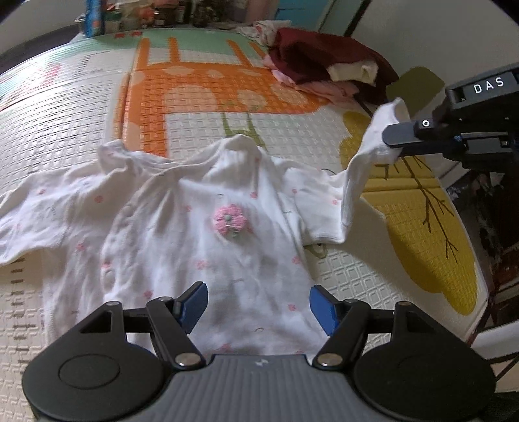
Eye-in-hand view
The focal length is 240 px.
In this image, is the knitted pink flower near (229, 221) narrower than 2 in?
Yes
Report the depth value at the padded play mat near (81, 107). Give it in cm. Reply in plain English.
The distance from the camera to the padded play mat near (81, 107) is 24 cm.
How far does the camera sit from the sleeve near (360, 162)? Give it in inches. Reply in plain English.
The distance from the camera to the sleeve near (360, 162) is 7 in.
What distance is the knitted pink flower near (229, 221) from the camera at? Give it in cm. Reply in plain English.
The camera is separated from the knitted pink flower near (229, 221) by 21 cm.
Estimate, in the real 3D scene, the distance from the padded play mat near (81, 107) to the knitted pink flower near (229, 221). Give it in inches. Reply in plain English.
The straight-line distance between the padded play mat near (81, 107) and the knitted pink flower near (229, 221) is 11 in.
